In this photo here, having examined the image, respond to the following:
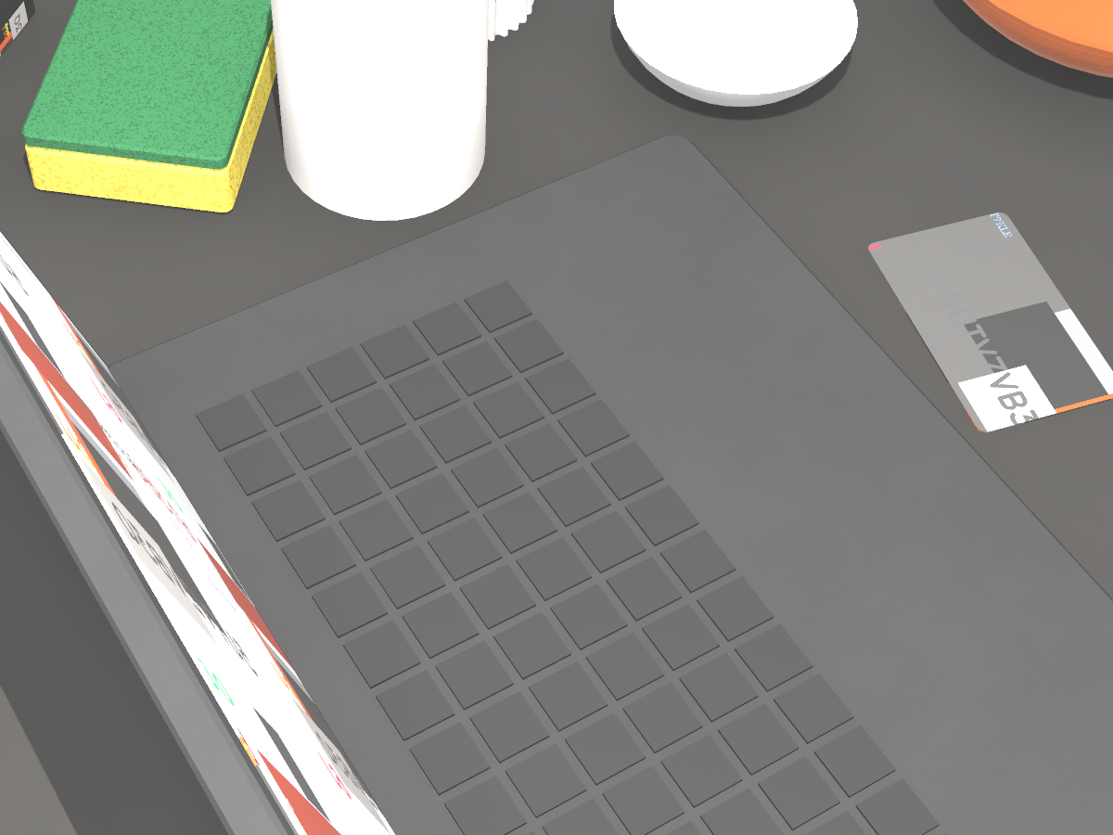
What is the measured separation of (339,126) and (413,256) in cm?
4.8

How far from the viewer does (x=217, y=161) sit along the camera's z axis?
0.651 metres

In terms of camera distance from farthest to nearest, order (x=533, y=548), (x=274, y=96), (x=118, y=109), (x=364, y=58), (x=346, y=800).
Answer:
(x=274, y=96) → (x=118, y=109) → (x=364, y=58) → (x=533, y=548) → (x=346, y=800)

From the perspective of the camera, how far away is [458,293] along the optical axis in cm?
63.9

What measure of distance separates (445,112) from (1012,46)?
0.234 metres

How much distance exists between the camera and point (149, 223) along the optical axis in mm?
668

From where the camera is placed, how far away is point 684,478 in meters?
0.597

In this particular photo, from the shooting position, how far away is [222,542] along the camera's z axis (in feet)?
1.887

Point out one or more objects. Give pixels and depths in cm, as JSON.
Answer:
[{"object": "bowl", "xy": [738, 44], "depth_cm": 73.1}]

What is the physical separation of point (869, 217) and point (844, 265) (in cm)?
2.6

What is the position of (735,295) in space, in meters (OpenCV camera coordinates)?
(0.058, -0.040, 0.644)

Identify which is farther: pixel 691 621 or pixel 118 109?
pixel 118 109

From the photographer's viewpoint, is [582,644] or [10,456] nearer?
[582,644]

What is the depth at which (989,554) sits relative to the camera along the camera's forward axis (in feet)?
1.919

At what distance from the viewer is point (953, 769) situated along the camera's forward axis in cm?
54.0

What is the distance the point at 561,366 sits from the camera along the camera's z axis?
0.621m

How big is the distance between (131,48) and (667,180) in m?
0.191

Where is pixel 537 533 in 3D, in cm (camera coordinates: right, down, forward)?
(-0.6, 3.4, 58.1)
